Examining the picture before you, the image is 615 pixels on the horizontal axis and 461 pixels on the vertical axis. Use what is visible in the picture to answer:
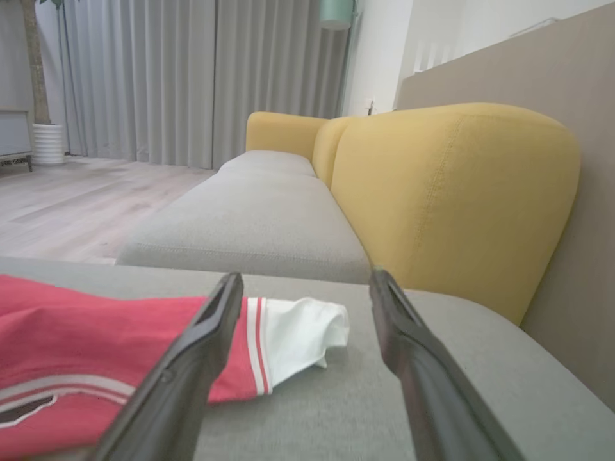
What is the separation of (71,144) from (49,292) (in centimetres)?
440.8

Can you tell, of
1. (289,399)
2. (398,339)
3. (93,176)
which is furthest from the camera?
(93,176)

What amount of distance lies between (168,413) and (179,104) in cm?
411.2

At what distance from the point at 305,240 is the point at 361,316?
35.1 cm

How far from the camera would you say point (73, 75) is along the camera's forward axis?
3.482 meters

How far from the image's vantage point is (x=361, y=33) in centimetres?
291.7

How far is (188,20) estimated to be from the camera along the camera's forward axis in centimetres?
341.0

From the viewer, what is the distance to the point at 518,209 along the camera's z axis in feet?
1.916

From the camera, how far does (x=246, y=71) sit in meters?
3.573

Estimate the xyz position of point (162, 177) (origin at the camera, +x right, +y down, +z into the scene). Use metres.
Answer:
(-1.404, -0.515, 3.072)

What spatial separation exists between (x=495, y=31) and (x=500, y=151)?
1243mm

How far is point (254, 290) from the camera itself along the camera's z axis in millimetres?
425

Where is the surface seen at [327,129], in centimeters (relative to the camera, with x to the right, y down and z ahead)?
(12.7, -64.0, 206.2)

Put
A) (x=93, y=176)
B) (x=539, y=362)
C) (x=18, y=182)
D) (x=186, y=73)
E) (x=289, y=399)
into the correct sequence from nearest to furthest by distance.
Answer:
(x=289, y=399) < (x=539, y=362) < (x=18, y=182) < (x=93, y=176) < (x=186, y=73)

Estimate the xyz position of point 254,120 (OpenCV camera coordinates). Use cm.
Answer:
(-47.6, -99.0, 291.8)

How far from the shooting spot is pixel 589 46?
0.641 m

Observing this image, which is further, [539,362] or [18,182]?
[18,182]

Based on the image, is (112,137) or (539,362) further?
(112,137)

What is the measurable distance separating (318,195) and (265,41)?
3.002 metres

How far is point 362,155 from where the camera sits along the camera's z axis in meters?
1.078

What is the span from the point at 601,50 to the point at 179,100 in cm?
378.2

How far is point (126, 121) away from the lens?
3.657m

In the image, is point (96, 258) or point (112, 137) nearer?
point (96, 258)
